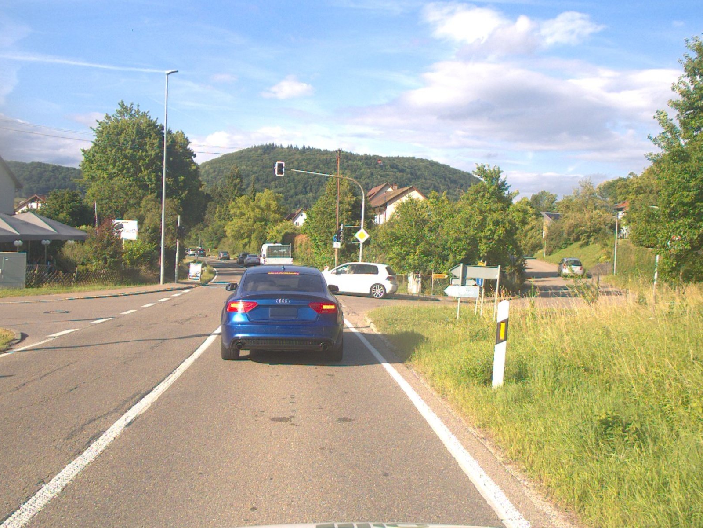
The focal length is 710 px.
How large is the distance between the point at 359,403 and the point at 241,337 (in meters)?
2.44

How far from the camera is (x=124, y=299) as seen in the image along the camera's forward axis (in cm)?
2715

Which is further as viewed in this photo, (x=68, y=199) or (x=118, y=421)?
(x=68, y=199)

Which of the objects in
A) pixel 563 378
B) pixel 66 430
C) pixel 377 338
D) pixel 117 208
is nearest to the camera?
pixel 66 430

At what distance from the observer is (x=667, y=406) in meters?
6.78

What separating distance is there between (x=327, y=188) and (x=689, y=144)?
150 ft

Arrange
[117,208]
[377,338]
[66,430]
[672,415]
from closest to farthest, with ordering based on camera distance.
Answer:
[66,430] < [672,415] < [377,338] < [117,208]

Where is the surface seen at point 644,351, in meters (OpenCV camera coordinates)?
(3.48, 0.99, 8.52)

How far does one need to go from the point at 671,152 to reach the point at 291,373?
44.2ft

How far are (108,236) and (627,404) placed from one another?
107 feet

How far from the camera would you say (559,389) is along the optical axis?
7538 millimetres

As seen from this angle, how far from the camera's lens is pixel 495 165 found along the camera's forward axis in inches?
1464

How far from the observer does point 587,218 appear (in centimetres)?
7839

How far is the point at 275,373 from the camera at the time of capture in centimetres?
942

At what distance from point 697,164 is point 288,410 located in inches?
553

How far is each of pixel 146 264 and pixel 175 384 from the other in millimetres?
39779

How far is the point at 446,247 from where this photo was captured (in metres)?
35.5

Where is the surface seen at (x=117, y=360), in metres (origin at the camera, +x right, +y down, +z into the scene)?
(-3.54, 1.39, 10.67)

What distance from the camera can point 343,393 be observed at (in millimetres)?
8150

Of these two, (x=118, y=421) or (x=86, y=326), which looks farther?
(x=86, y=326)

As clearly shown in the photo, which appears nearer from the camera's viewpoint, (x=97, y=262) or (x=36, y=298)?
(x=36, y=298)

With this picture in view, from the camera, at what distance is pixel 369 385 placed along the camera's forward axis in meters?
8.75

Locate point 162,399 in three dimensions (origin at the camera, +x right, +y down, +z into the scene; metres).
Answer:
(-2.04, 1.39, 7.62)
